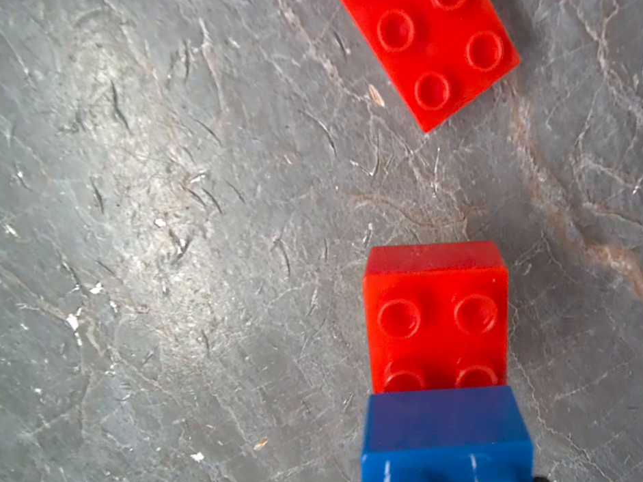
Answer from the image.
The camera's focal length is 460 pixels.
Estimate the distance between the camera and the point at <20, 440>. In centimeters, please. 20.6 cm.
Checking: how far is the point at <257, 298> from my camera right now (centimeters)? 17.0 cm.
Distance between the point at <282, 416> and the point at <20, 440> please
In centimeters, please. 9.8 cm.
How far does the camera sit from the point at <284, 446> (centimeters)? 18.7 cm.
